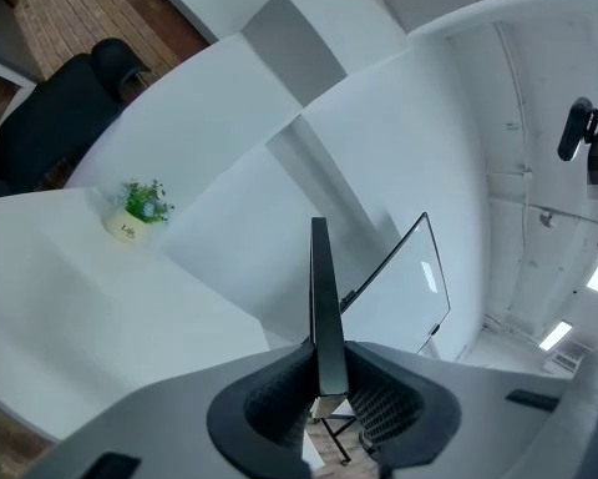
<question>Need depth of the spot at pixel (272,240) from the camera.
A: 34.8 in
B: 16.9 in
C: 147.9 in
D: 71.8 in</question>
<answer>A</answer>
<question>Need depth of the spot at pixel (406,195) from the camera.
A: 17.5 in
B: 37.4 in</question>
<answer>B</answer>
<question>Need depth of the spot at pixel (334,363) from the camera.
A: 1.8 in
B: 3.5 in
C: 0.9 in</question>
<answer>B</answer>
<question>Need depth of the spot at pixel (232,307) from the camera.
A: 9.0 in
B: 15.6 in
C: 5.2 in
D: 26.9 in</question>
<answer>D</answer>
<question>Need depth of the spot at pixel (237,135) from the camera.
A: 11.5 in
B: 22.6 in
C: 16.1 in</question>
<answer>B</answer>
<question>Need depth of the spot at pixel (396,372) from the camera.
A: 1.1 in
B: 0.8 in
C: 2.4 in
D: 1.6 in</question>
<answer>C</answer>
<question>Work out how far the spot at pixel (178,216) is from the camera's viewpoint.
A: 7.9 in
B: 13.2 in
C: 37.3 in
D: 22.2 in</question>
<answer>D</answer>
